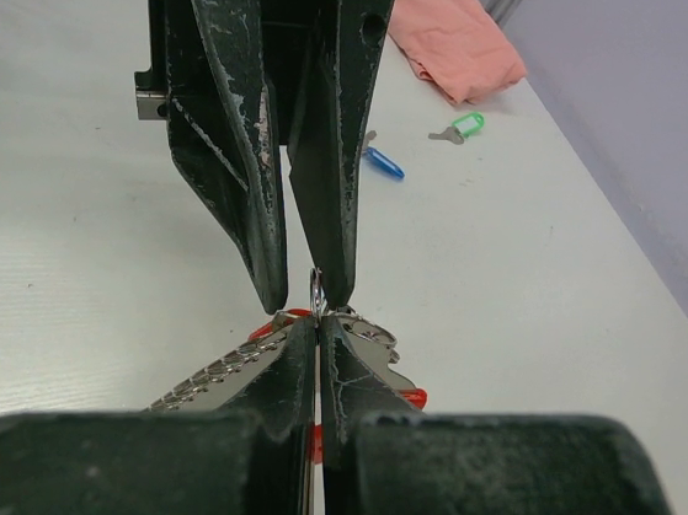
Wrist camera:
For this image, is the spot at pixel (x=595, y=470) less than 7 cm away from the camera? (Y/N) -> Y
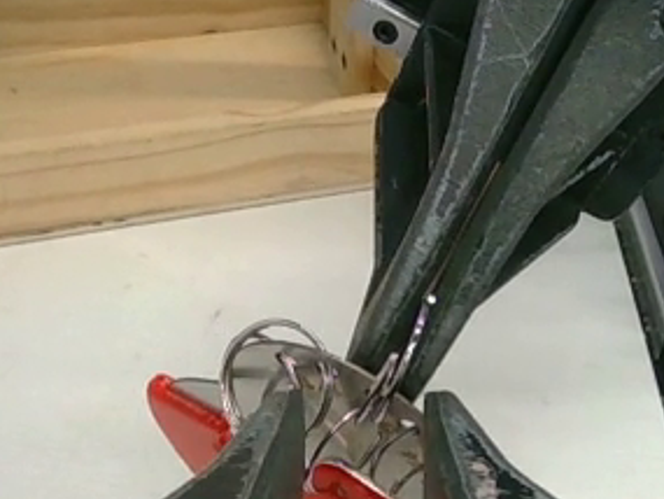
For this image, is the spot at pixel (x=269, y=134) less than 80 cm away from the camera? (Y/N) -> Y
